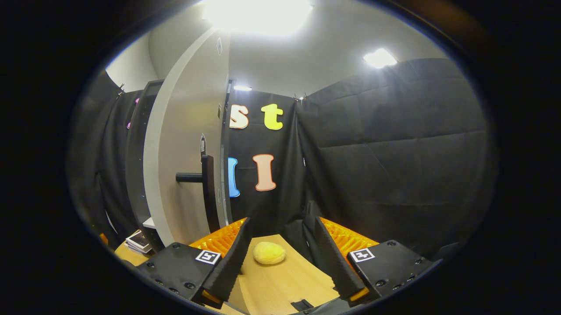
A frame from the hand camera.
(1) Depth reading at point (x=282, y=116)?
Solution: 47.3 in
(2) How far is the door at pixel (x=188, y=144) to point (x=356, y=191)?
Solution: 31.4 in
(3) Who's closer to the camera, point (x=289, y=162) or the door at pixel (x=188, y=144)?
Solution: the door at pixel (x=188, y=144)
